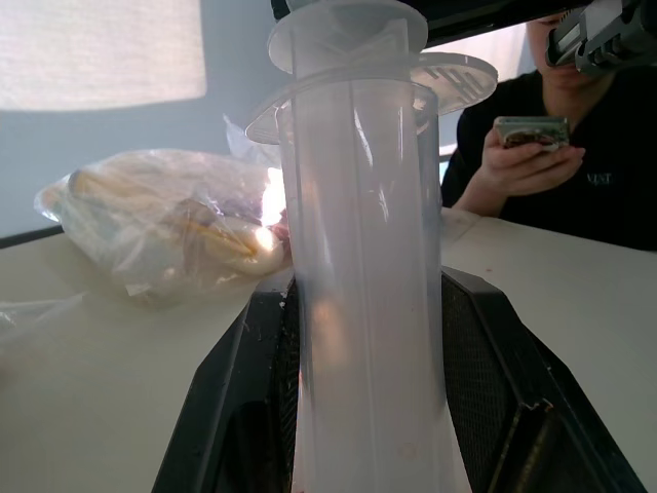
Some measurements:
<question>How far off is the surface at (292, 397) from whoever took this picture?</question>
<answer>About 8.1 centimetres</answer>
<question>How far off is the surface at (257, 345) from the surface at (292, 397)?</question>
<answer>About 1.9 centimetres</answer>
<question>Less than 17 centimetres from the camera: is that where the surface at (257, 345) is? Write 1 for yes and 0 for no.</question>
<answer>1</answer>
